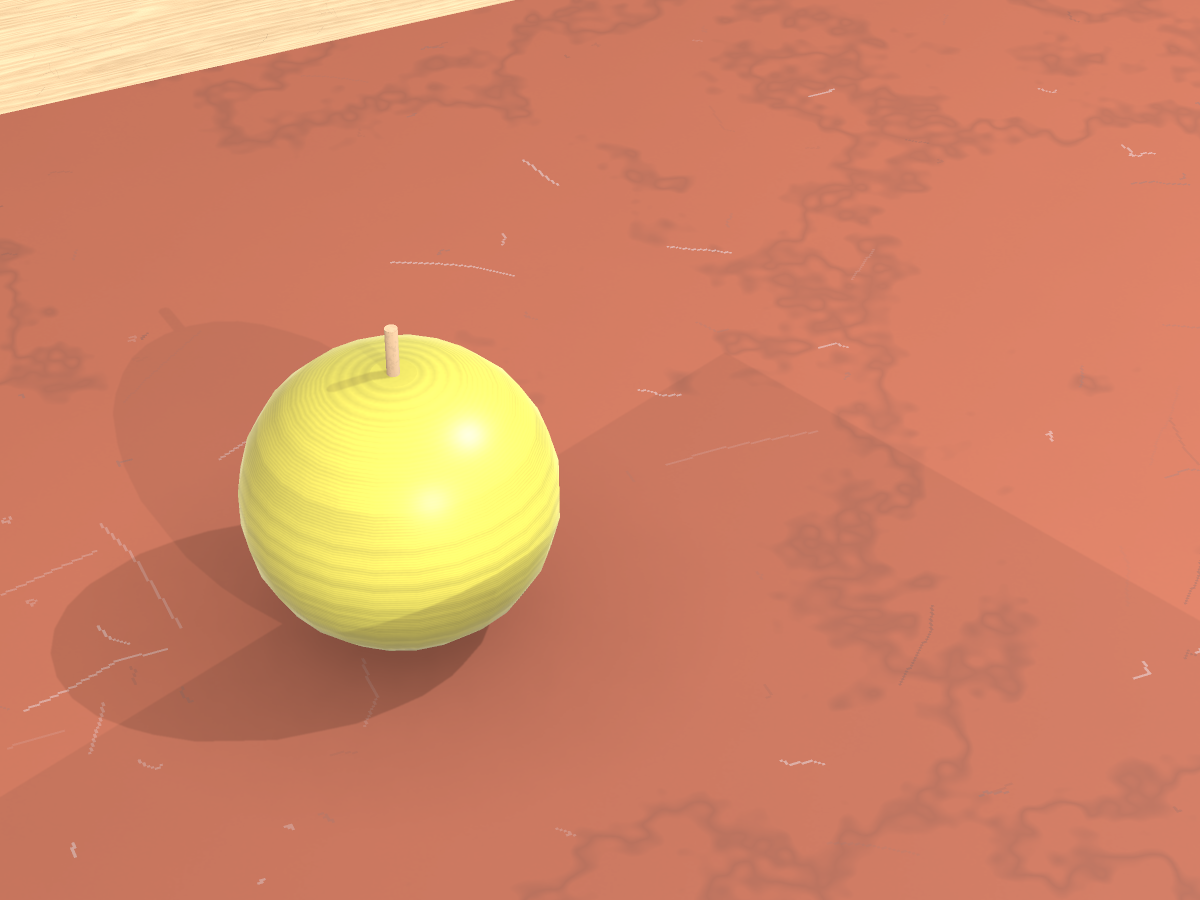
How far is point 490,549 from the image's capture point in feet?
2.05

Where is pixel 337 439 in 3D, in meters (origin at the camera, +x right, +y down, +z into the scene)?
(-0.048, -0.002, 0.620)

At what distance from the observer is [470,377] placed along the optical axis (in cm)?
63.2

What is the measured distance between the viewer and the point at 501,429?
0.63 m

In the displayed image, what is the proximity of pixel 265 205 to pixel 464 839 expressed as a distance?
0.695 ft

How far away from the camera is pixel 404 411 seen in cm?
62.2

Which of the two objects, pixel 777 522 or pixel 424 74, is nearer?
pixel 777 522

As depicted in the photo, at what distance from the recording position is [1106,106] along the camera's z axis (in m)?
0.81

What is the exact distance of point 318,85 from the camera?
2.677 feet

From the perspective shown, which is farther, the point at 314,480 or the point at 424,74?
the point at 424,74

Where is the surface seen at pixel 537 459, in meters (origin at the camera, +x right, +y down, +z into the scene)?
(-0.012, 0.002, 0.633)

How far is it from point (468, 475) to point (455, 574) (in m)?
0.02

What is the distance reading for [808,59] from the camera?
32.42 inches

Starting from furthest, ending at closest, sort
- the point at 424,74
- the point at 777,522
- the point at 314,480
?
the point at 424,74 > the point at 777,522 > the point at 314,480

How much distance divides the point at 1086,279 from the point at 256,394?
18.4 centimetres

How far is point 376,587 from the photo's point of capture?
621mm

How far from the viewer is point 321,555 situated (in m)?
0.62

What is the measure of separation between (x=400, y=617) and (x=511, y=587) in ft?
0.07

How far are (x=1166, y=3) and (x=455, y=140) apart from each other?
0.18m

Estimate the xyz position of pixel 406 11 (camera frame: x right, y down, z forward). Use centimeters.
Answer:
(-14.4, -32.7, 254.9)

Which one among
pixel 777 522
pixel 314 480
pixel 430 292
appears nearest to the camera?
pixel 314 480
